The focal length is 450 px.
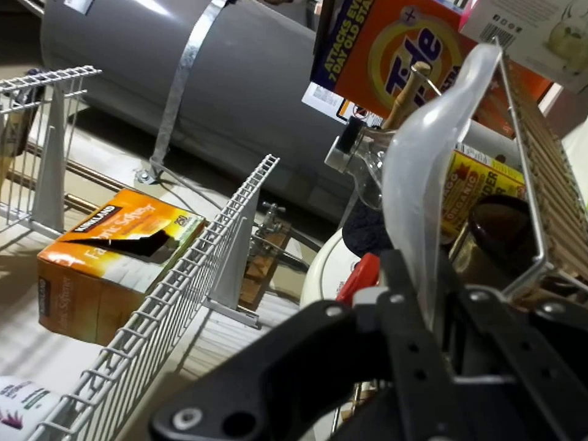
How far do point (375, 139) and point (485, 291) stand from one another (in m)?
0.25

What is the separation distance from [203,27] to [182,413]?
1189mm

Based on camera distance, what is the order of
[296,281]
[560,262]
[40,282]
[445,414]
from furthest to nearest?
[296,281] → [40,282] → [560,262] → [445,414]

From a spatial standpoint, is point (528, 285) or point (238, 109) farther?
point (238, 109)

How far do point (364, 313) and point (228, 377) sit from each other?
4.6 cm

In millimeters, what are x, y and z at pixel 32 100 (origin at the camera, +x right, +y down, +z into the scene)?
(-454, -211, 833)

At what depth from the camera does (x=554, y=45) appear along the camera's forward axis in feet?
1.43

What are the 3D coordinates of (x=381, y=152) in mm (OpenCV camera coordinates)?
(71, -55, 358)

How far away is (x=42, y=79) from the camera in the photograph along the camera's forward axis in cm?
81.9

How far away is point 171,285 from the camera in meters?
0.48

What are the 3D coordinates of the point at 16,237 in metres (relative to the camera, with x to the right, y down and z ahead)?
(-0.511, 0.032, 0.883)

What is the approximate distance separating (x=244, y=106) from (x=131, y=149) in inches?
14.43

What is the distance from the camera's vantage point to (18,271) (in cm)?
81.7

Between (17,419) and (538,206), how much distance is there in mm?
372

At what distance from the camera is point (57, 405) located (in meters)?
0.34

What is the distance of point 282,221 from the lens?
1307mm

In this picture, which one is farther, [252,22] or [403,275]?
[252,22]

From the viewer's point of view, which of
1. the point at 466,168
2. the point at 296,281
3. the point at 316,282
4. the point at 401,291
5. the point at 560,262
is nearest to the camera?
the point at 401,291

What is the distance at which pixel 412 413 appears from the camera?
0.07 metres

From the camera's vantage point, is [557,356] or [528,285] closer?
[557,356]

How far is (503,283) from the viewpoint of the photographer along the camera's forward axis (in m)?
0.28

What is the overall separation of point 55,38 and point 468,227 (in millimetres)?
1241

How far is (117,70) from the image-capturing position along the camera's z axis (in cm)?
119.5
